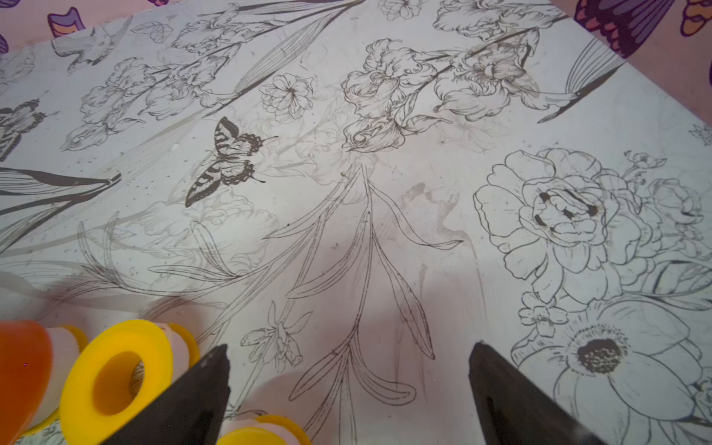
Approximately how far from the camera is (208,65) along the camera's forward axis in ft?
0.92

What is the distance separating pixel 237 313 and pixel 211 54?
0.917 ft

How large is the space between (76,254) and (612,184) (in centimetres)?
40.0

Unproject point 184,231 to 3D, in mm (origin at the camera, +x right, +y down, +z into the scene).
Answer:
(-128, 9, 194)

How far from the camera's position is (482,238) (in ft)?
0.55

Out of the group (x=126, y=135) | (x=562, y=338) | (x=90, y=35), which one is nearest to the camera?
(x=562, y=338)

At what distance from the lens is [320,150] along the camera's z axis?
0.21 m

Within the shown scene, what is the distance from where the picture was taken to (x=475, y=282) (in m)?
0.16

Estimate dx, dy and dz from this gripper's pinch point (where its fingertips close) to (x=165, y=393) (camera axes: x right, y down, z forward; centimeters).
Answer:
(-5.4, -0.4, -2.3)

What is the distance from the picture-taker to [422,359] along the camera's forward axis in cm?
14.3

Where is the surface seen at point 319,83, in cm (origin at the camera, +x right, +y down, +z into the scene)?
(-3.1, -12.5, 24.9)

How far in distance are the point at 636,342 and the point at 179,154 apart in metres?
0.34

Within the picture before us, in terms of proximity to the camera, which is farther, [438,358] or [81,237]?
[81,237]

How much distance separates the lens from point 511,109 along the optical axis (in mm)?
211

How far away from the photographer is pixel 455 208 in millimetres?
179

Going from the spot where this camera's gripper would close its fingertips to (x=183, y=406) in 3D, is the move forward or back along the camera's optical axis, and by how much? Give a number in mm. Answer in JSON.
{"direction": "back", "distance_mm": 24}

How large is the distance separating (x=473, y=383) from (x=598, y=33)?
388 mm

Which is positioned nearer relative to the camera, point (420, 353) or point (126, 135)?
point (420, 353)

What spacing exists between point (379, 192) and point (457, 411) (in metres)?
0.13

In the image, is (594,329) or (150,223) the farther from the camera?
(150,223)

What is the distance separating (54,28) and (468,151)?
1.907 feet

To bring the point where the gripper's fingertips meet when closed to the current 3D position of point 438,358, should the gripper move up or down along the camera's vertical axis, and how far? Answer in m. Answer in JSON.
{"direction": "down", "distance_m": 0.024}

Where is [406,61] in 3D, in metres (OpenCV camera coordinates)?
(0.056, -0.146, 0.249)

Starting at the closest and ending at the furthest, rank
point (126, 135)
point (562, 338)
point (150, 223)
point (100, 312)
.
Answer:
point (562, 338)
point (100, 312)
point (150, 223)
point (126, 135)

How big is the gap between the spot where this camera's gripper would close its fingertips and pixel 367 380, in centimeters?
5.8

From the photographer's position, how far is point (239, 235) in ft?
0.62

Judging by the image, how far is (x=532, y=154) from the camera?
19.1 cm
